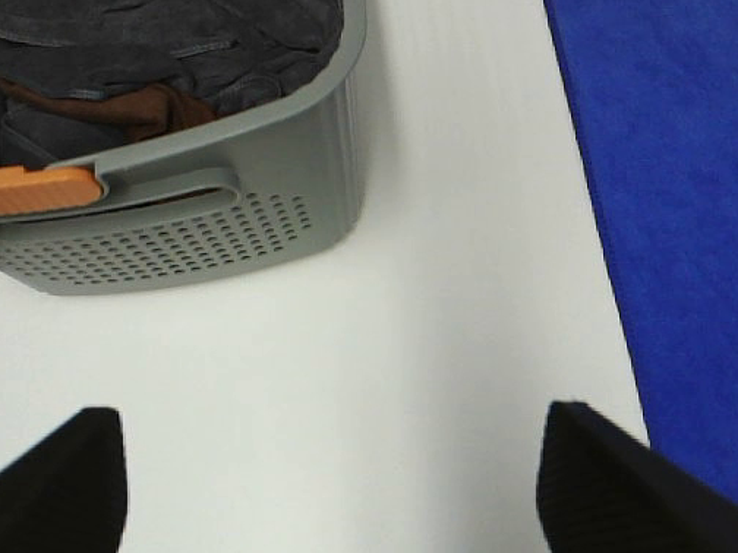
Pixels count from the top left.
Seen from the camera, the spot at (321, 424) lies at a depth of 432 mm.
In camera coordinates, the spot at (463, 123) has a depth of 495 mm.
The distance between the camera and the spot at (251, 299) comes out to 461 mm.
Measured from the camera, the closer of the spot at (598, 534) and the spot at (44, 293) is the spot at (598, 534).
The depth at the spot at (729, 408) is 426 mm.
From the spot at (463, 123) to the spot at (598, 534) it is 418 mm.
